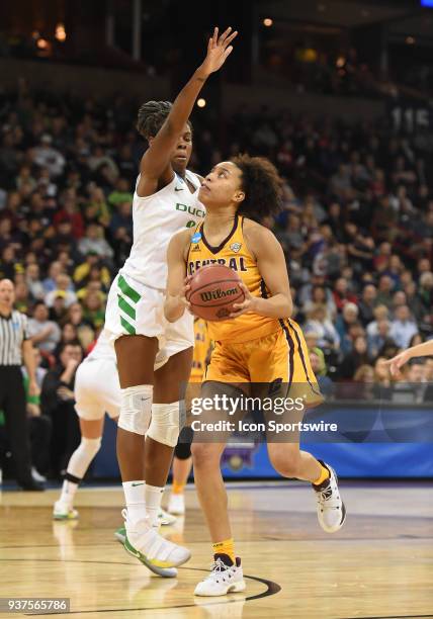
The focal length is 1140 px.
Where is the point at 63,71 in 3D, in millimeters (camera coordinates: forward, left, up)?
(21062, 2840, 4414)

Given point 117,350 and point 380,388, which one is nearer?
point 117,350

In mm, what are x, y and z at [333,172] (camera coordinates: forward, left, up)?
(22234, -2285, 2681)

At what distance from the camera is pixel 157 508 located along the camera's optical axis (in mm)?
6223

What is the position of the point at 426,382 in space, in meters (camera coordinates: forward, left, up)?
(12.14, -2.24, -0.78)

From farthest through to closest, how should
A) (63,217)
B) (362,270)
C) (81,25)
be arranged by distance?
(81,25) → (362,270) → (63,217)

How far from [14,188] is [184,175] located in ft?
35.4

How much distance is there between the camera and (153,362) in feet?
19.9

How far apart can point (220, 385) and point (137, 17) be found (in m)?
18.8

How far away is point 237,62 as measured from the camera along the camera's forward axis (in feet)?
77.5

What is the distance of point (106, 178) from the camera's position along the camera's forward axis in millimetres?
17828

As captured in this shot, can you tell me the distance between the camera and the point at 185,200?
612cm

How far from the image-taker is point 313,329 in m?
15.5

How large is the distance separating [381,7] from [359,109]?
224 centimetres

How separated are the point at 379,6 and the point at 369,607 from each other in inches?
841

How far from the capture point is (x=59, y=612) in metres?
4.69

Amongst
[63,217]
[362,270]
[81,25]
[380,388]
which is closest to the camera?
[380,388]

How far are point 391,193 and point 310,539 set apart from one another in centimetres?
1570

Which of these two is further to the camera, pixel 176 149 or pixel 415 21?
pixel 415 21

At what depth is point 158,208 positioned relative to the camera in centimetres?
605

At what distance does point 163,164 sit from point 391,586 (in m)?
2.40

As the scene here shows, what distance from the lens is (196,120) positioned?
21.3m

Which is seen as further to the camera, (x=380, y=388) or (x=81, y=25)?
(x=81, y=25)
